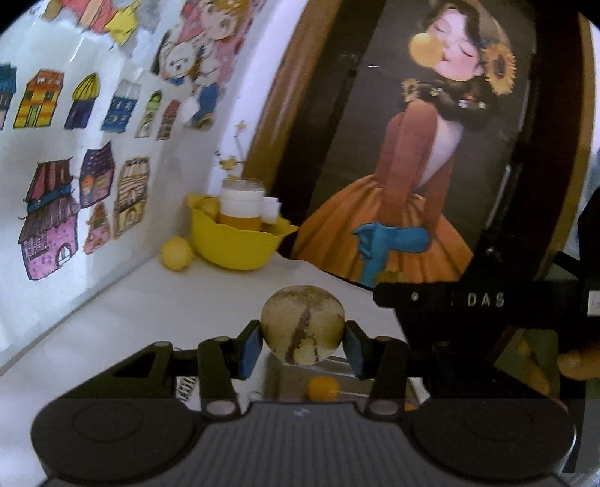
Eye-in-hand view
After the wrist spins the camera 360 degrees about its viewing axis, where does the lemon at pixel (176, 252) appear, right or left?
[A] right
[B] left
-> [B] left
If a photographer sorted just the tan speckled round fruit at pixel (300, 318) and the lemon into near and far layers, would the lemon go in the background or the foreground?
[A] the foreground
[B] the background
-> [B] the background
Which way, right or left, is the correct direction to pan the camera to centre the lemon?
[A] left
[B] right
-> [A] left
